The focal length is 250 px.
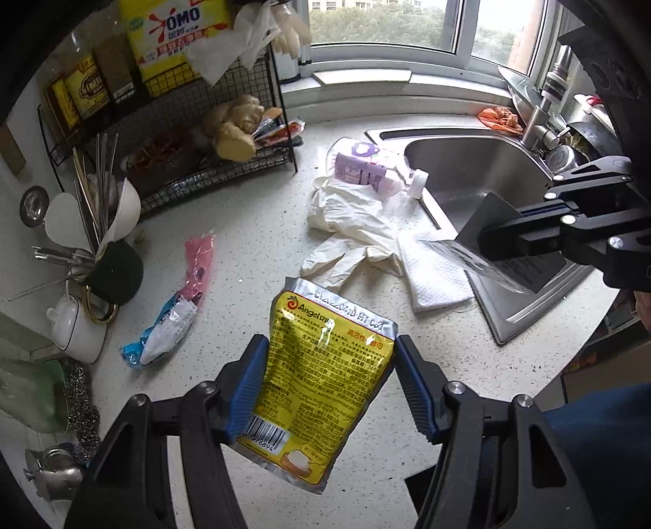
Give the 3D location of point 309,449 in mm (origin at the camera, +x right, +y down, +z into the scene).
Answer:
(-9, 76, 88)

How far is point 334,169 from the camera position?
1.037ft

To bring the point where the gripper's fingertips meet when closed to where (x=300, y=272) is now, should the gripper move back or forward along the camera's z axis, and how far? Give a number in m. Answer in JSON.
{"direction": "forward", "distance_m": 0.146}

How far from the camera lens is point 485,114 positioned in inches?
18.00

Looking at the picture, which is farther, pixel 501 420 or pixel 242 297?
pixel 242 297

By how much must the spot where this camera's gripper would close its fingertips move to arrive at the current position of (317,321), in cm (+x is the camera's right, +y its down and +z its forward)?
(-0.4, -1.5, -3.2)

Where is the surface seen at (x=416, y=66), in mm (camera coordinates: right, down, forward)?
(213, -501, 421)

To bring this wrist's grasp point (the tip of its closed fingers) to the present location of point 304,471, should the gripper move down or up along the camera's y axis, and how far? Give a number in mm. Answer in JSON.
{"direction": "down", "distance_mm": 53}

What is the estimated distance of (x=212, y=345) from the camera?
0.787 feet

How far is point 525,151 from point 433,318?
56.0 cm

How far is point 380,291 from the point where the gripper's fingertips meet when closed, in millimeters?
147

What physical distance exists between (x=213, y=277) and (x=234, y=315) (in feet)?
0.19

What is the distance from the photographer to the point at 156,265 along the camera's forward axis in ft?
0.95

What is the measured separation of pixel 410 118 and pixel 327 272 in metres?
0.42

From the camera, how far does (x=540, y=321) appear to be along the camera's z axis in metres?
0.24

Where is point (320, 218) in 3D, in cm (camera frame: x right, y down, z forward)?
(-1.0, -6.3, 28.4)

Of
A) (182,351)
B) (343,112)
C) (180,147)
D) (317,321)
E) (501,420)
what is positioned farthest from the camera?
(343,112)

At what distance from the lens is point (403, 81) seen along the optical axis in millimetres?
384

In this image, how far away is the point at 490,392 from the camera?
20.6 cm

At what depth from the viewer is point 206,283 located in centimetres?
27.4

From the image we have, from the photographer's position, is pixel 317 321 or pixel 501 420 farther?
pixel 317 321

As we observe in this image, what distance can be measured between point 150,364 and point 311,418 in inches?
9.82

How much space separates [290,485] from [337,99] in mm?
592

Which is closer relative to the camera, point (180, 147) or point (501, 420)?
point (501, 420)

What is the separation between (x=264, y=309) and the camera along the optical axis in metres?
0.26

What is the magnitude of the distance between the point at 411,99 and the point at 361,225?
386 millimetres

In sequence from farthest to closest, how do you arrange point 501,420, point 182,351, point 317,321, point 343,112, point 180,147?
point 343,112
point 180,147
point 182,351
point 317,321
point 501,420
